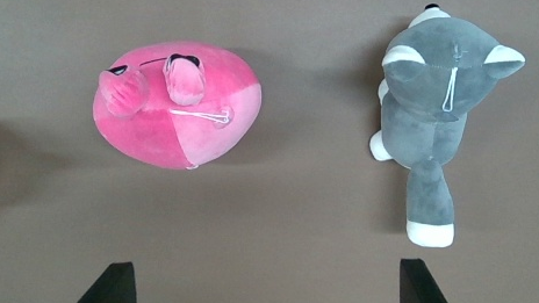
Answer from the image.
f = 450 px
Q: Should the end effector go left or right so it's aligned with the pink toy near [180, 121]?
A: left
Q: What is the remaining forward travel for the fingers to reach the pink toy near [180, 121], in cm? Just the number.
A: 29.0
